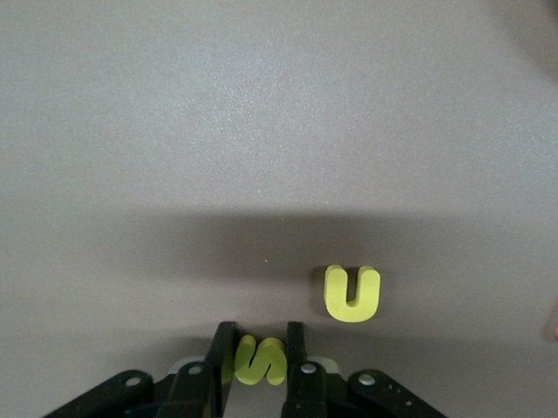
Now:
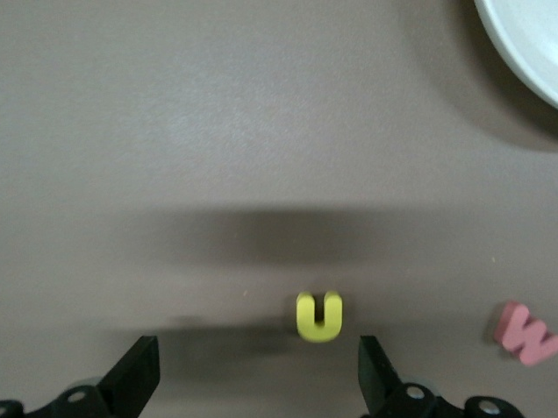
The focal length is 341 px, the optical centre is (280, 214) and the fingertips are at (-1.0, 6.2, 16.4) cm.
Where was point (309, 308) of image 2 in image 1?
[340, 283]
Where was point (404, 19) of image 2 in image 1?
out of view
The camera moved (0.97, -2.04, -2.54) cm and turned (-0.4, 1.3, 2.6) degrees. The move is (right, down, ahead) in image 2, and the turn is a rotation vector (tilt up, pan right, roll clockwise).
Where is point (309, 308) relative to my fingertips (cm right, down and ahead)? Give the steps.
In image 1: (340, 283)
Lens distortion: small
Without the rotation = (340, 283) rotated by (0.4, -1.3, -2.6) degrees = (335, 278)
Disparity in y = 278 − 308 = -30 px
Pixels from centre = 278 − 214 = 64 px
Depth = (focal length × move down − pixels from centre × move ahead) / disparity = (341 × (-2.04) − 64 × (-2.54)) / (-30) = (-695.64 − (-162.56)) / (-30) = -533.08 / (-30) = 17.8 cm
Right of the camera = (x − centre x) × depth / focal length = (309 − 280) × 17.8 / 341 = 1.5 cm
Down from the camera = (y − centre y) × depth / focal length = (308 − 214) × 17.8 / 341 = 4.9 cm
From the fingertips = (right, down, depth) − fingertips = (1.5, 4.9, 17.8) − (-1.0, 6.2, 16.4) = (2.5, -1.3, 1.4) cm
Between the fingers? maybe
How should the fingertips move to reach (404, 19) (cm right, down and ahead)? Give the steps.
In image 1: out of view, so can't triangulate
Estimated depth ≈ 16.8 cm
Right of the camera = (x − centre x) × depth / focal length = (404 − 280) × 16.8 / 341 = 6.1 cm
Down from the camera = (y − centre y) × depth / focal length = (19 − 214) × 16.8 / 341 = -9.6 cm
From the fingertips = (right, down, depth) − fingertips = (6.1, -9.6, 16.8) − (-1.0, 6.2, 16.4) = (7.1, -15.8, 0.4) cm
Between the fingers? no
